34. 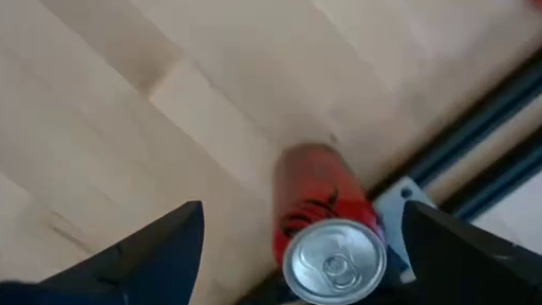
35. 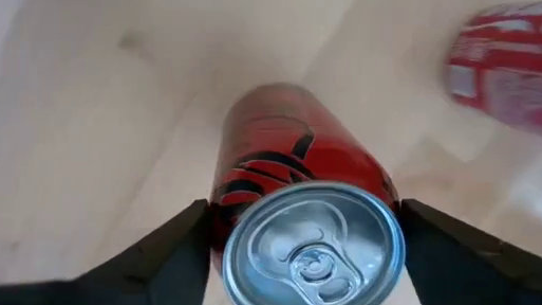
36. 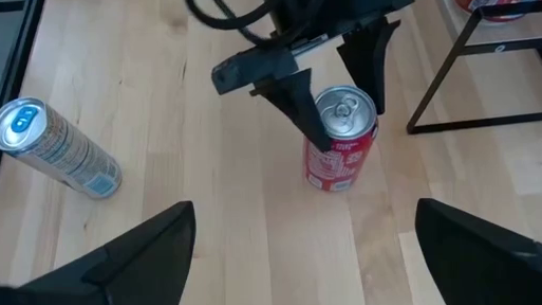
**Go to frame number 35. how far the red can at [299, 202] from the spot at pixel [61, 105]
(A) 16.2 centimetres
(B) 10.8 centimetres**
(A)

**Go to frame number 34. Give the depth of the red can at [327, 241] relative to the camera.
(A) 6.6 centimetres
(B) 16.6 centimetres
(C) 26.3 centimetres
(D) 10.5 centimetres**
(B)

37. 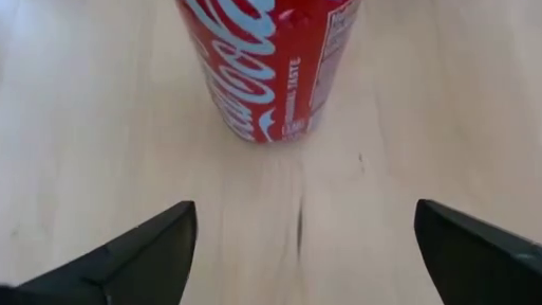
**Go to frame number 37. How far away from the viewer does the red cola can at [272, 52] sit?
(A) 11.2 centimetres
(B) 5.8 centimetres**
(A)

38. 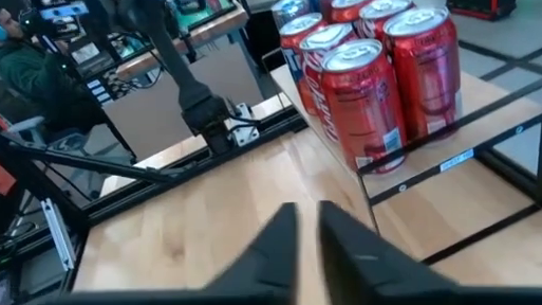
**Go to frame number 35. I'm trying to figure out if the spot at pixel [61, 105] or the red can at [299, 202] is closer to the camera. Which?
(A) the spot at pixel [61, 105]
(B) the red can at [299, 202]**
(B)

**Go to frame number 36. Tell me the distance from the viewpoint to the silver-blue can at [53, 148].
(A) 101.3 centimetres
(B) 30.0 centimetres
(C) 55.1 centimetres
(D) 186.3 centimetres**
(B)

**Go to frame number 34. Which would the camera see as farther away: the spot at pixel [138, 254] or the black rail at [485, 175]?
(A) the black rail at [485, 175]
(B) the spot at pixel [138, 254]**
(A)

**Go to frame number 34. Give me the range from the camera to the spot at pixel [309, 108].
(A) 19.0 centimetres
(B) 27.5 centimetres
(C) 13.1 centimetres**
(B)

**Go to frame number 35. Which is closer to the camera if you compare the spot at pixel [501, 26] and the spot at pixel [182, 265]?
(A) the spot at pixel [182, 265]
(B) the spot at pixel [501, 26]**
(A)

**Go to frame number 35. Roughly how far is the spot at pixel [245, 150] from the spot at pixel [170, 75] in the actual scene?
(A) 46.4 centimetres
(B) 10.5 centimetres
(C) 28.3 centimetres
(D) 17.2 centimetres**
(B)

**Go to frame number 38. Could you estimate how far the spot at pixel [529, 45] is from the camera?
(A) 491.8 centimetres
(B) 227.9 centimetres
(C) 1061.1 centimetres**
(B)

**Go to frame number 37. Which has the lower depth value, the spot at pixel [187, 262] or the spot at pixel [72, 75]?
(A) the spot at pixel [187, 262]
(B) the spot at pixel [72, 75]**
(A)

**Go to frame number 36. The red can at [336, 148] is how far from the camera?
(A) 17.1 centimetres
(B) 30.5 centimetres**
(B)

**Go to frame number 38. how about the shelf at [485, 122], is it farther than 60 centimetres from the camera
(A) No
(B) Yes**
(A)

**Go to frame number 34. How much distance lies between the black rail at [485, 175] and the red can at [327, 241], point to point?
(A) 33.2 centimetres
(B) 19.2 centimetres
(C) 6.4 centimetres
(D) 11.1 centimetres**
(B)

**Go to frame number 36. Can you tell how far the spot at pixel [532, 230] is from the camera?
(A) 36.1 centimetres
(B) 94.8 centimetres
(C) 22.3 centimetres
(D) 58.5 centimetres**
(A)

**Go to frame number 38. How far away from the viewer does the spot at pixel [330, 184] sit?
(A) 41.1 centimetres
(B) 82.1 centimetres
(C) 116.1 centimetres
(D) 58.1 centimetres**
(D)

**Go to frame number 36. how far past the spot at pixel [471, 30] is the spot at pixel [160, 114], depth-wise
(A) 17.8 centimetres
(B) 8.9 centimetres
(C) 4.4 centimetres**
(A)

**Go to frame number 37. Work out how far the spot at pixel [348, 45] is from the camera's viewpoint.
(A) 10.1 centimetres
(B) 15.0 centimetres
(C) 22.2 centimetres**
(C)

